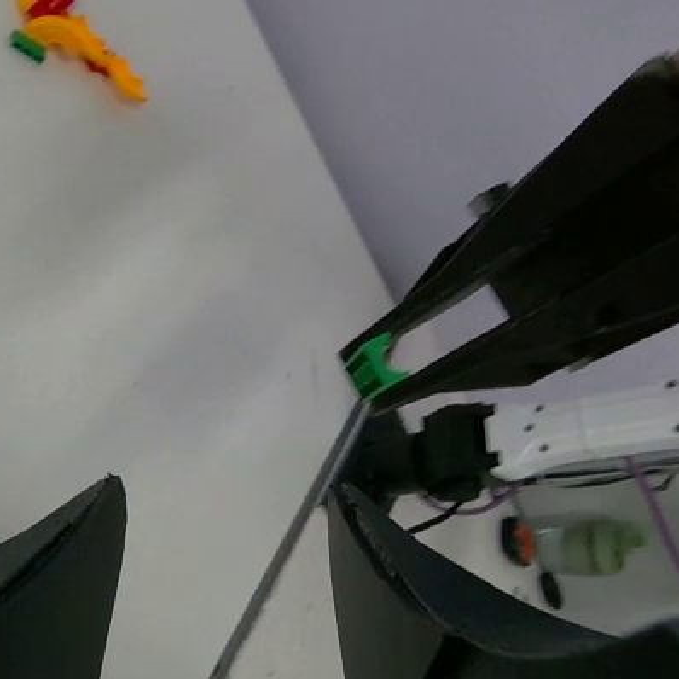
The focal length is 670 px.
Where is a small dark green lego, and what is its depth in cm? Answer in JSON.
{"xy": [372, 374], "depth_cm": 22.2}
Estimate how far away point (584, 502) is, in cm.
106.0
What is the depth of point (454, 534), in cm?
86.6
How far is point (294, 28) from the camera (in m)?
0.734
